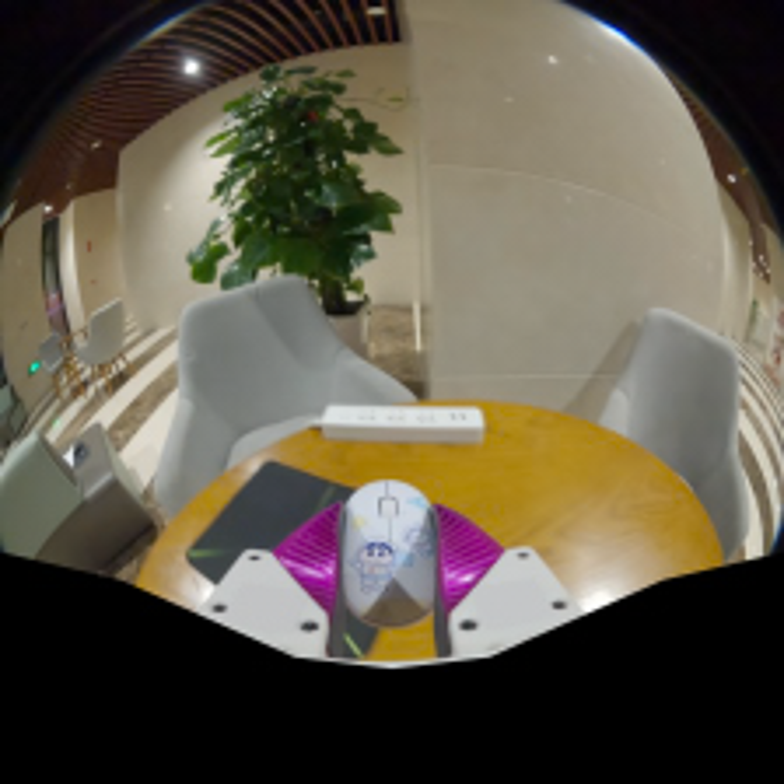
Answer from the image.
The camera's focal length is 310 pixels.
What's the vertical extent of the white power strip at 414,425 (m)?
0.029 meters
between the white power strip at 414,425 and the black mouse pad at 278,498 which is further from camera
The white power strip
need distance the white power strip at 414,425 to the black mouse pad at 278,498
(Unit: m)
0.211 meters
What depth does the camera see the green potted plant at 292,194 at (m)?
1.037 meters
